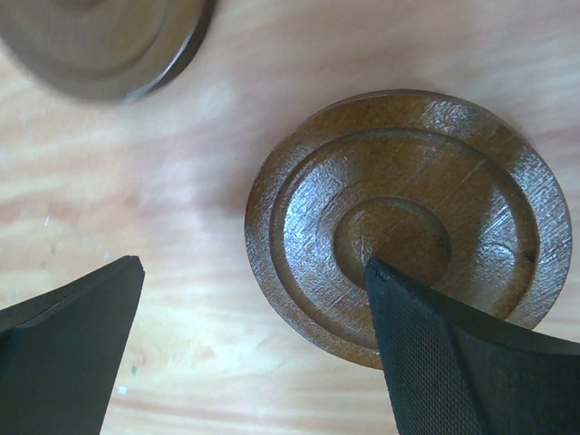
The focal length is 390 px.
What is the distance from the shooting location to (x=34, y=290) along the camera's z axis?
23.1 cm

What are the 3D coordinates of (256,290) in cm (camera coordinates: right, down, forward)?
(-1.5, 3.3, 17.8)

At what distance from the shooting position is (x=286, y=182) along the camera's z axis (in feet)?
0.464

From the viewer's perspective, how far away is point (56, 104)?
0.171 m

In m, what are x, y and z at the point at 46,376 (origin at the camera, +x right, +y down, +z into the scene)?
(-0.055, 0.036, 0.084)

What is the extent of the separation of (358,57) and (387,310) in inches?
3.22

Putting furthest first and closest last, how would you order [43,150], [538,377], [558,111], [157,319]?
[157,319] → [43,150] → [558,111] → [538,377]

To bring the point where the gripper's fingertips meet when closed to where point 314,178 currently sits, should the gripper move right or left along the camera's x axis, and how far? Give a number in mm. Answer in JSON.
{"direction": "right", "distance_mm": 24}

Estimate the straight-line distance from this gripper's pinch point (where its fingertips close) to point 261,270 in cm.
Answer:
1.1

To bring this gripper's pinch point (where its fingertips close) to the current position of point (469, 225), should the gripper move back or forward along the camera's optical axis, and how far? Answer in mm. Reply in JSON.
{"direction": "back", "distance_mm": 18}

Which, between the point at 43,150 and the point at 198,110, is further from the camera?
the point at 43,150

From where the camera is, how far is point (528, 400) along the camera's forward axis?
0.194ft

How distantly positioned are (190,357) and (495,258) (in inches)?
6.24

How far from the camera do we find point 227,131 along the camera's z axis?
15.2 cm

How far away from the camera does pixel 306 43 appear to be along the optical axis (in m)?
0.130

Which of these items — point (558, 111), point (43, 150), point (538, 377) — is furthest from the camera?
point (43, 150)

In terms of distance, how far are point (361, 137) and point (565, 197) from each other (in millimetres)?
66

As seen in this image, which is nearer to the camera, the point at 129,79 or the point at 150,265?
the point at 129,79

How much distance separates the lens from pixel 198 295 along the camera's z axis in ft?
0.625

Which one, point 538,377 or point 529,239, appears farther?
point 529,239

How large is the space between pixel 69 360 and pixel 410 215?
11.1 centimetres

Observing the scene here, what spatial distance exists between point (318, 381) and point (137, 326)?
0.105m

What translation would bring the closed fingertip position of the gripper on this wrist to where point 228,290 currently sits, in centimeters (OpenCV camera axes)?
(-1.3, 1.6, 3.5)

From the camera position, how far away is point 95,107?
0.542 feet

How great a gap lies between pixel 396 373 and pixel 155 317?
13.8 centimetres

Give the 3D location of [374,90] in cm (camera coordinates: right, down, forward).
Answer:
(2.8, -4.2, 13.1)

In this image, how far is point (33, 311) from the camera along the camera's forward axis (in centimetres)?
8.7
